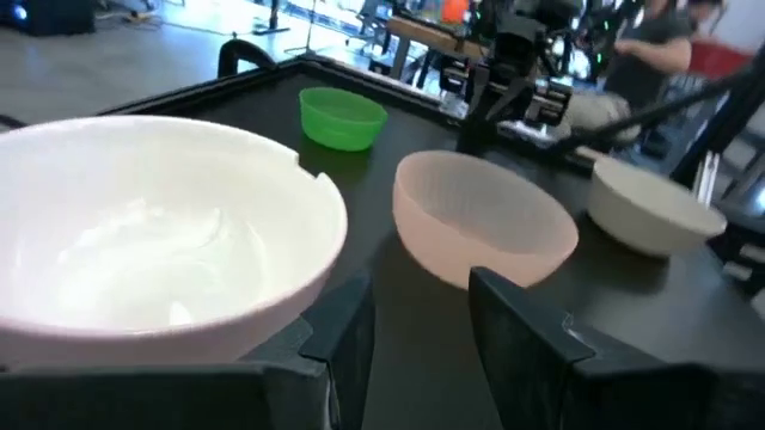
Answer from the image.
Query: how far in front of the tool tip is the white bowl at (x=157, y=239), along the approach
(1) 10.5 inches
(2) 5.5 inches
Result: (2) 5.5 inches
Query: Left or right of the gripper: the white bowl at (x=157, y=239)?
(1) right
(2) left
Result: (2) left
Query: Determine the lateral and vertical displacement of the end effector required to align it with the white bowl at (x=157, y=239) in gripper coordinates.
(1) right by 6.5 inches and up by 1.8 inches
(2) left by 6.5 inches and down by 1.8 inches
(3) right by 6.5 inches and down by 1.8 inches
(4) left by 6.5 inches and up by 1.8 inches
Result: (2) left by 6.5 inches and down by 1.8 inches
